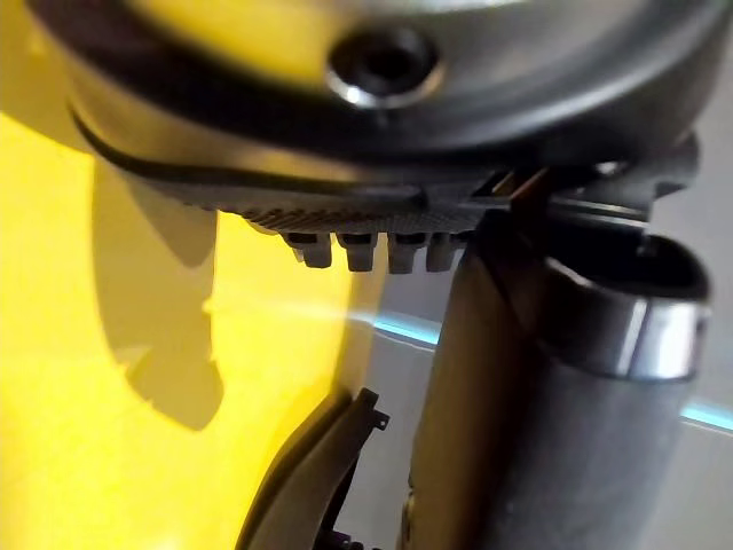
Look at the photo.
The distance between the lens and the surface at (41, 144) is 2.8 in.
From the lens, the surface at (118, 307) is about 3.9 in away.
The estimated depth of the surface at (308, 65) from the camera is 1.6 in.
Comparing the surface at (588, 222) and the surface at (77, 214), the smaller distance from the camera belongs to the surface at (588, 222).
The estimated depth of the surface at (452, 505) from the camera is 2.4 in.
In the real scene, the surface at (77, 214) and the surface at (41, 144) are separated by 0.7 in, point to point.
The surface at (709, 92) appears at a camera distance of 1.7 in.
